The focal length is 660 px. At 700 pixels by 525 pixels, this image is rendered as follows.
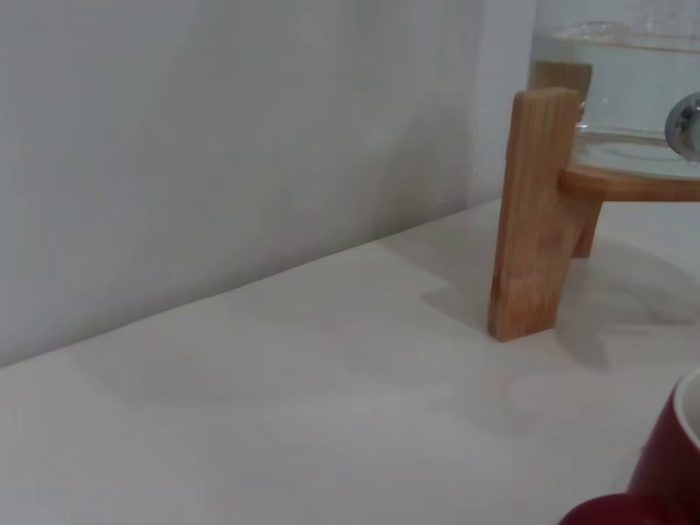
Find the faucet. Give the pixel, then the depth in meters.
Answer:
[687, 124], 0.319 meters

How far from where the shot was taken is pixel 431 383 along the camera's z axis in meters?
0.352

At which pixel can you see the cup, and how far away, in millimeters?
(668,469), 192 millimeters

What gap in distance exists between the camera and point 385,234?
0.541 meters

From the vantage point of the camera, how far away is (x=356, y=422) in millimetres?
322

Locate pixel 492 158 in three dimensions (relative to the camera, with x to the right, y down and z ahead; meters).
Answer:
(0.133, -0.096, 0.594)

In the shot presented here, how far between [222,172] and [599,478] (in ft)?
0.898

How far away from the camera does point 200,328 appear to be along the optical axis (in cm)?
39.8

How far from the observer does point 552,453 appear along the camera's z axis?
1.001 ft

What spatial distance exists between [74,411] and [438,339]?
0.653 feet

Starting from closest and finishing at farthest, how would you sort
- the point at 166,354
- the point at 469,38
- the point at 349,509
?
1. the point at 349,509
2. the point at 166,354
3. the point at 469,38

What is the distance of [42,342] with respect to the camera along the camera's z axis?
0.386 metres

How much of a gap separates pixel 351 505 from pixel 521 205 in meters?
0.178

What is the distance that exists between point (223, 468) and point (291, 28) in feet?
0.876

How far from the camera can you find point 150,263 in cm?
41.2

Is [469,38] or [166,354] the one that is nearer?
[166,354]

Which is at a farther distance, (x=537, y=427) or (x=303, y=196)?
(x=303, y=196)

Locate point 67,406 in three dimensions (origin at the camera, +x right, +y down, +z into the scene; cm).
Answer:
(-13.6, 7.0, 33.1)

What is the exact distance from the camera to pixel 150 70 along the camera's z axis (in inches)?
14.54
